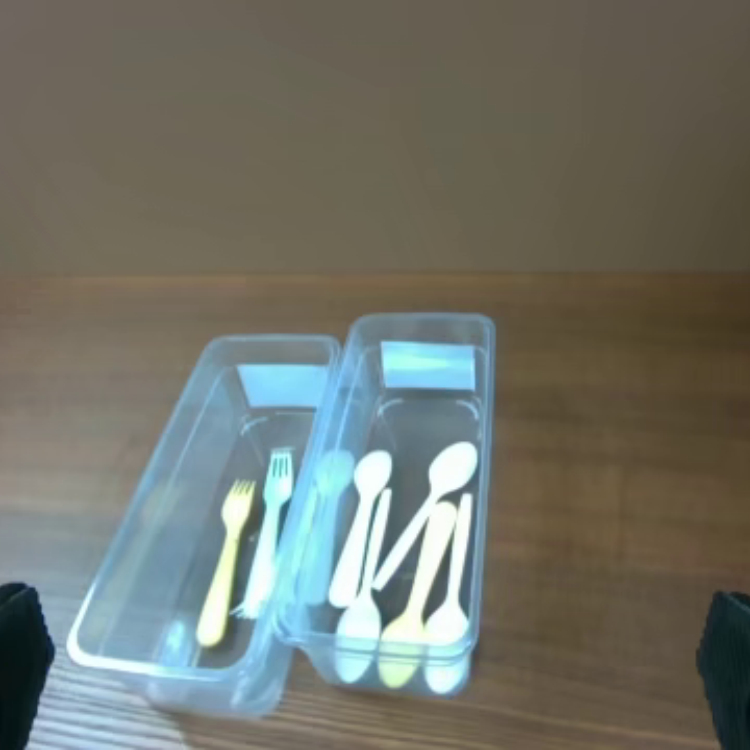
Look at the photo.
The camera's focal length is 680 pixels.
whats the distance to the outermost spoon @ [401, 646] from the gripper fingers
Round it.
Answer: Approx. 13 in.
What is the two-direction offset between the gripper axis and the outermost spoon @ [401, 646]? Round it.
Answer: 1 in to the right, 10 in down.
